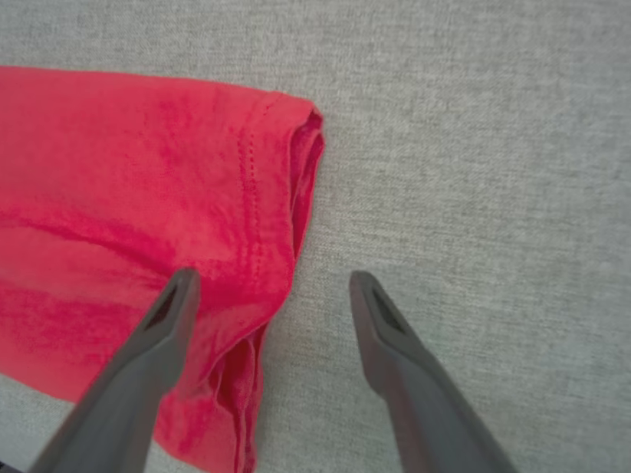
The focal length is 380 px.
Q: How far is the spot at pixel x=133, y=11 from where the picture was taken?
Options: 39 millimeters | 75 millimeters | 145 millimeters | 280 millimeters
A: 145 millimeters
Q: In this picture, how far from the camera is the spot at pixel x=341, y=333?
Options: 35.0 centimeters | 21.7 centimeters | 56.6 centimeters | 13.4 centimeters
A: 13.4 centimeters
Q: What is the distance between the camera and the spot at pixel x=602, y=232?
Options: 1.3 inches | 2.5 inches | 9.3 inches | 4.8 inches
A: 4.8 inches
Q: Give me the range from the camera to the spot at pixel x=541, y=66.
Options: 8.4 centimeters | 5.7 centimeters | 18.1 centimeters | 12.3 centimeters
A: 12.3 centimeters
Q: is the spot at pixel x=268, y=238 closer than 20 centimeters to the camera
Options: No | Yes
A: Yes
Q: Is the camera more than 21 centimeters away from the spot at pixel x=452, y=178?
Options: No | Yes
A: No
